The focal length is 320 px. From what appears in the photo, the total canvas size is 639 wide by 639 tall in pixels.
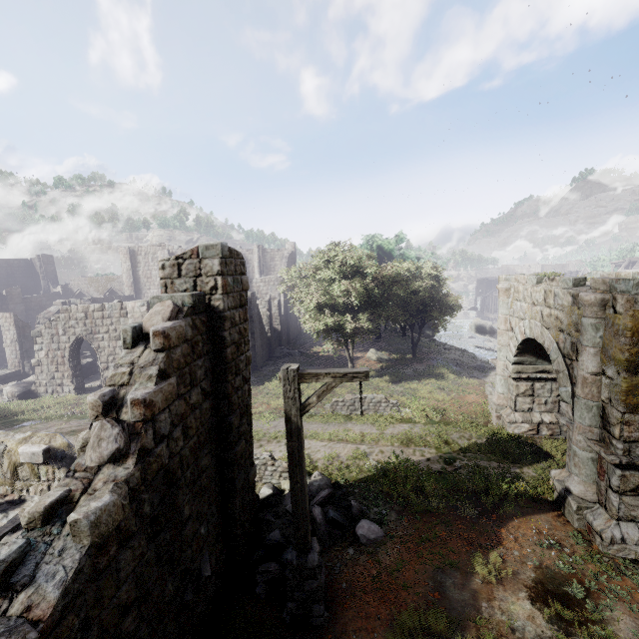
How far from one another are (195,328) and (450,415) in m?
12.6

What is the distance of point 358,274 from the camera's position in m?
20.3

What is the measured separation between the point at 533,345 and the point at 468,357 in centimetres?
1975

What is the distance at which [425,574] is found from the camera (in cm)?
668

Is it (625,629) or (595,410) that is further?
(595,410)

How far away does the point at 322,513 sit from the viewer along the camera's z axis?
826cm

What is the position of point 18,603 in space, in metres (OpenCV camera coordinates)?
(-2.73, 2.57, 2.89)

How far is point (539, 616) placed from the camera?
5.68 meters

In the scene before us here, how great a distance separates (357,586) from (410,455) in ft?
16.9

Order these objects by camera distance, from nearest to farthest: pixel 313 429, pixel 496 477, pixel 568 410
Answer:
pixel 568 410 → pixel 496 477 → pixel 313 429

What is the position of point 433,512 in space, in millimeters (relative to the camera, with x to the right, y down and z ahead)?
(3013, 5093, 8422)

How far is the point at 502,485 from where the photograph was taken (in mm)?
9359

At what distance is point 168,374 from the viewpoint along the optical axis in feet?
16.0

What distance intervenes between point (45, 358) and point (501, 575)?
26.0 metres

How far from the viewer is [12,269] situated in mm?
43188

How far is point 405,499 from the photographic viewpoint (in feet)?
29.2

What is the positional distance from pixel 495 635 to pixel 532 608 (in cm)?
107

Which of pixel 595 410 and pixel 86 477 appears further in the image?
pixel 595 410

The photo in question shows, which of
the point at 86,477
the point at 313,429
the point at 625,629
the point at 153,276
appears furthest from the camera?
the point at 153,276

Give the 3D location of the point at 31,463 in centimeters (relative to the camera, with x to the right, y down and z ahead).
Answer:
(-696, 349, 772)

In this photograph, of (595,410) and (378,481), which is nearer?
(595,410)

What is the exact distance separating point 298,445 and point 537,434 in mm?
11125

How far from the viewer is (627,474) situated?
683 cm
